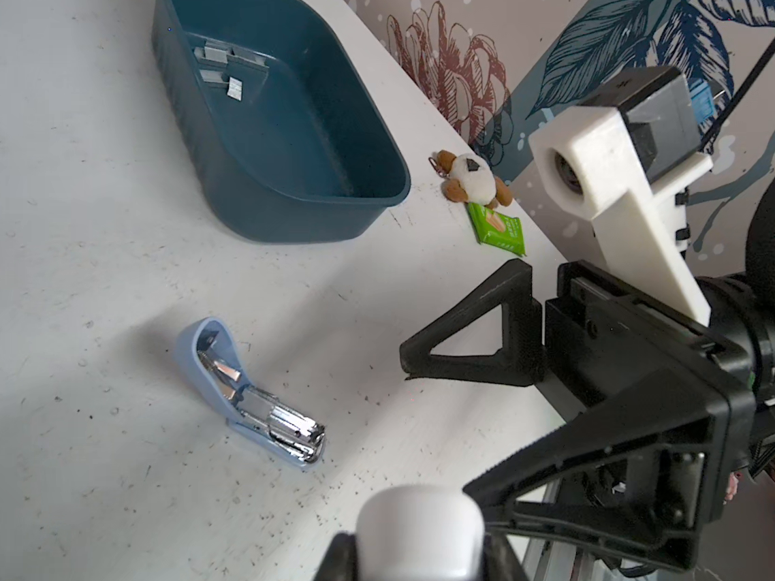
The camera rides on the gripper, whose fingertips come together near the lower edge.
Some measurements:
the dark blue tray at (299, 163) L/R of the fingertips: Left
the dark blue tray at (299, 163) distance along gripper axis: 364 mm
